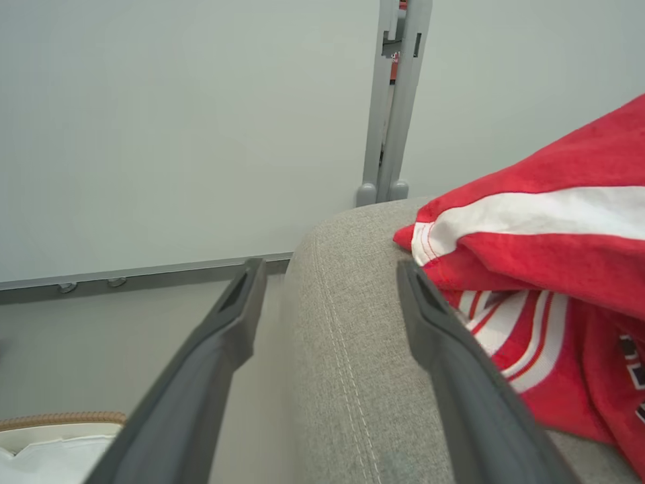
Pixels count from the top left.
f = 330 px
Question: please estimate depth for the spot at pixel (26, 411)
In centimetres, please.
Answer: around 50.9 centimetres

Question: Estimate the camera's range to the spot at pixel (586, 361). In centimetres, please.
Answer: around 16.8 centimetres

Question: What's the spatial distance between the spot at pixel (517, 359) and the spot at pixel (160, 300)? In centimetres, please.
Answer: around 69.4 centimetres

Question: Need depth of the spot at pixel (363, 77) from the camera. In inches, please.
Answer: around 21.2 inches

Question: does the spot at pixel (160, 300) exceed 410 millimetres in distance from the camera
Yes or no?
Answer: yes

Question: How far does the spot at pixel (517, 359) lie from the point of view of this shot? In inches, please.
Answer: around 7.0 inches

